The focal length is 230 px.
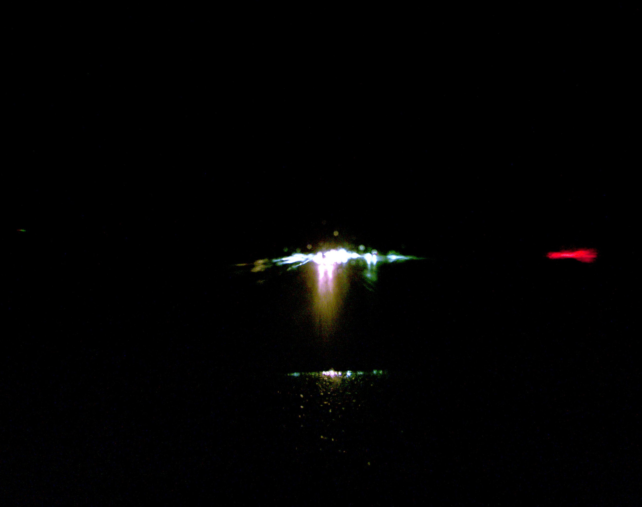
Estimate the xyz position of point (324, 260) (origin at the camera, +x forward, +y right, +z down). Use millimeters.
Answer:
(33986, 392, 628)

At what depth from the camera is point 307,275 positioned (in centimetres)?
1741

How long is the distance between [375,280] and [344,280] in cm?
184

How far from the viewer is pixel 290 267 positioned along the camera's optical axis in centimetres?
3089

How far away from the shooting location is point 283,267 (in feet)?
83.6

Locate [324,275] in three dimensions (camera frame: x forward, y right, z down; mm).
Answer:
(17359, 158, 1471)

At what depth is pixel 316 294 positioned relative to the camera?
30.6ft

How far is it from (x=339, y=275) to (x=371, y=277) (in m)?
2.90

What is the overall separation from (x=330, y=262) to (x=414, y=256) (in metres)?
13.7

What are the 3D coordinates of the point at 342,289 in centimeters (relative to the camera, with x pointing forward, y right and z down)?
(1042, 93, 155)

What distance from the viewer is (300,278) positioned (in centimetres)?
1571

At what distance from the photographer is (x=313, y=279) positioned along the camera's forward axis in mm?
14640

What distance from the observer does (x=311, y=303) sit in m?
7.70

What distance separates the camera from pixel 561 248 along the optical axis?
2559 cm

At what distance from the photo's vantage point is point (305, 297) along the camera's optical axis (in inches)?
347
